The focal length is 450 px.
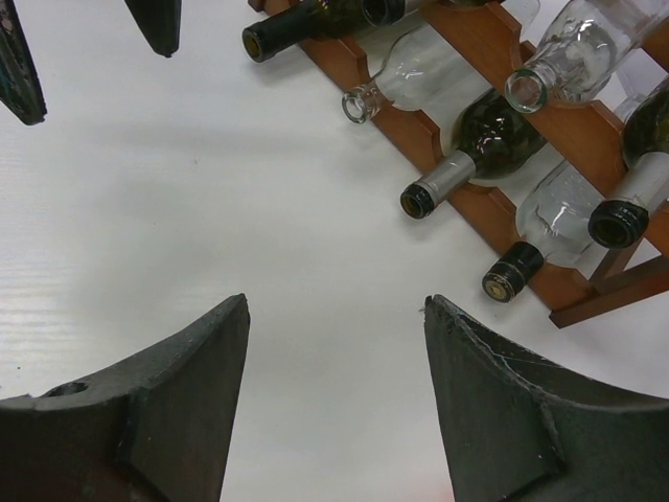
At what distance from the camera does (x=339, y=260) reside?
355mm

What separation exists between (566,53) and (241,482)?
342mm

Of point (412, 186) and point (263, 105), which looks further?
point (263, 105)

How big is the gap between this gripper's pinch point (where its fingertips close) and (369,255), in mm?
218

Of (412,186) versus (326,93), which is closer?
(412,186)

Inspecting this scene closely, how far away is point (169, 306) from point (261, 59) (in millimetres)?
223

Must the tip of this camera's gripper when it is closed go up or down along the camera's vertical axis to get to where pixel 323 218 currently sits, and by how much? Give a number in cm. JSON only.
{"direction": "up", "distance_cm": 4.4}

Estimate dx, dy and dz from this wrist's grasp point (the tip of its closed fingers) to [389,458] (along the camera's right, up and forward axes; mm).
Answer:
(37, -123, 154)

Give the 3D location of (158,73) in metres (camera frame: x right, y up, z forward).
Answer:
(-0.146, 0.147, 0.376)

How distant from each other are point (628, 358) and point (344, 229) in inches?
11.39

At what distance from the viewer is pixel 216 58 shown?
0.402 meters

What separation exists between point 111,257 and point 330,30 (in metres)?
0.272

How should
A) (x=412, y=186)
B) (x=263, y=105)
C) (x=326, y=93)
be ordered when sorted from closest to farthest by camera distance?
(x=412, y=186) → (x=263, y=105) → (x=326, y=93)

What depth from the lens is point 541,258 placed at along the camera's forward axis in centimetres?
36.3

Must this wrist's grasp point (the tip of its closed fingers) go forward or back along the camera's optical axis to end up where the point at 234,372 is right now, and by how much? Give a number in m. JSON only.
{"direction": "back", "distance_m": 0.023}

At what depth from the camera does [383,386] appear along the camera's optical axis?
32.3cm

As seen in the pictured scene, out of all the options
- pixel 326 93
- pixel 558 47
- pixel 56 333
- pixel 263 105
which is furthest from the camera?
pixel 326 93

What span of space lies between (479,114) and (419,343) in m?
0.204

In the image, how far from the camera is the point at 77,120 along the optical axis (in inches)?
13.23

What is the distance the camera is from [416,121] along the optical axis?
0.388 meters

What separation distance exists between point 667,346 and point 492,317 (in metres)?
0.199

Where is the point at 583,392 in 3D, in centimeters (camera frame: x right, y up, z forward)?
(3.9, -2.2, 6.9)

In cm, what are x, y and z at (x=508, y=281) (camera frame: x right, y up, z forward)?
(13.4, -2.4, 34.5)

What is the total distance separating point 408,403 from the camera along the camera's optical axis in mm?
324

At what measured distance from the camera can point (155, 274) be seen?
0.307 m

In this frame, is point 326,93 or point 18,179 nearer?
point 18,179

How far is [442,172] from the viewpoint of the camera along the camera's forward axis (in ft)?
1.211
